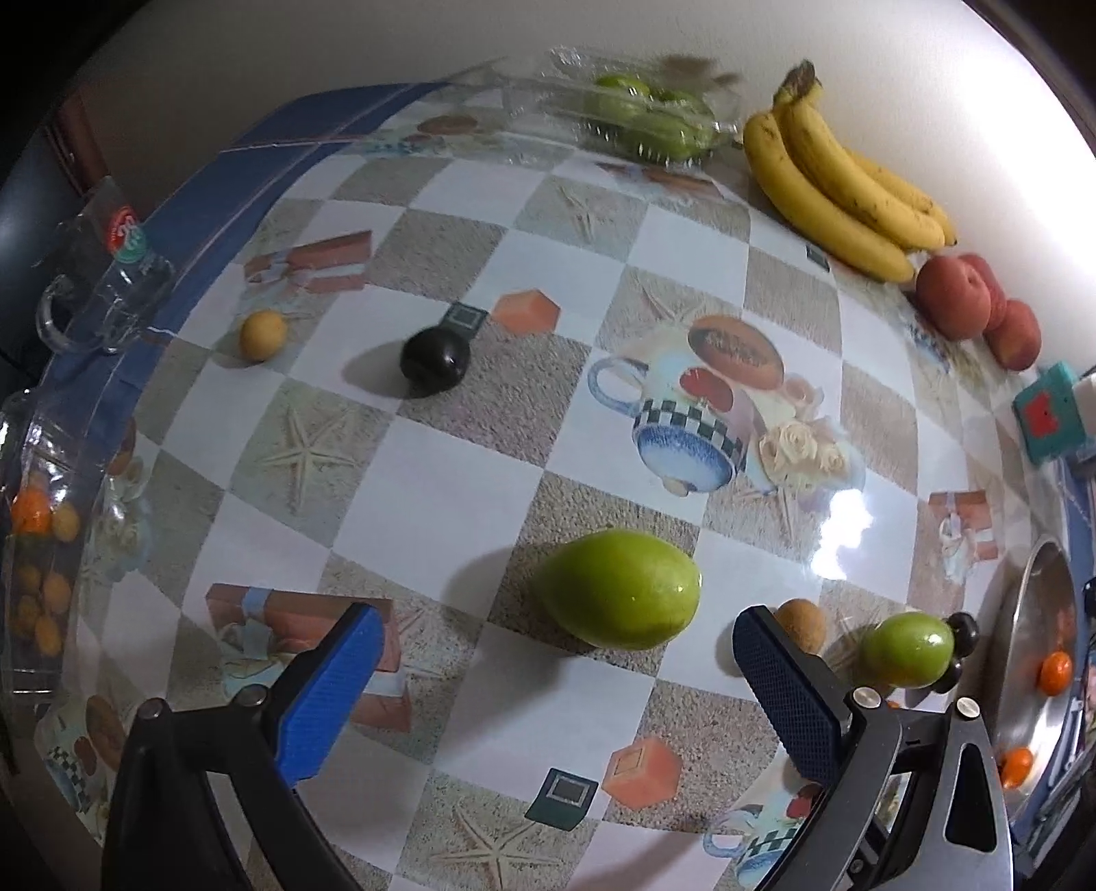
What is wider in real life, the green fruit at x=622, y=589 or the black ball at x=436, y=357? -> The green fruit.
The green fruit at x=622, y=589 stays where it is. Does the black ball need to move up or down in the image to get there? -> Down.
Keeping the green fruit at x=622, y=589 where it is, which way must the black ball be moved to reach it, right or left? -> Right.
